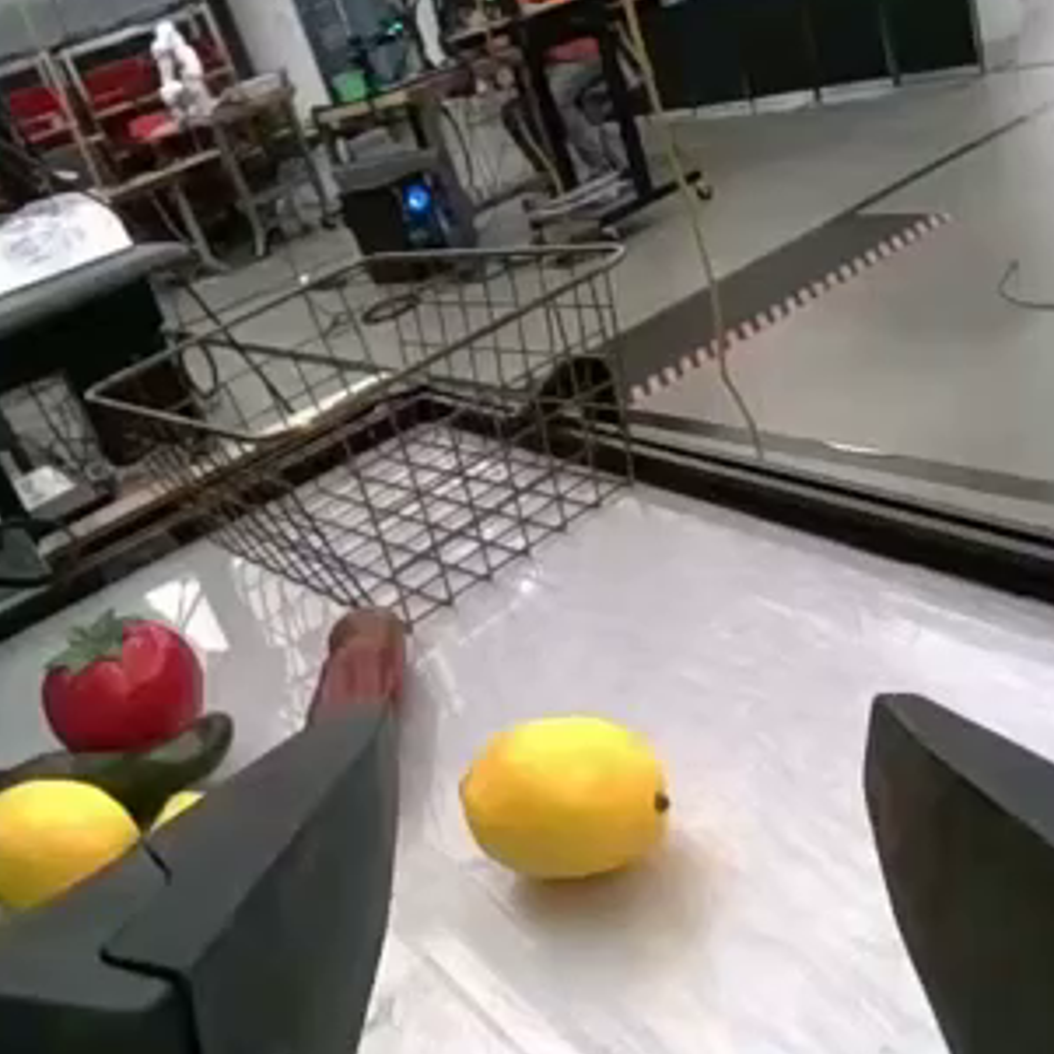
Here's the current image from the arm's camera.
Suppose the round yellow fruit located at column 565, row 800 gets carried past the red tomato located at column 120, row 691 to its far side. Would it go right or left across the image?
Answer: Left.
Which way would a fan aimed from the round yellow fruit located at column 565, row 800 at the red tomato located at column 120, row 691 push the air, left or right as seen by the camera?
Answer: Left.
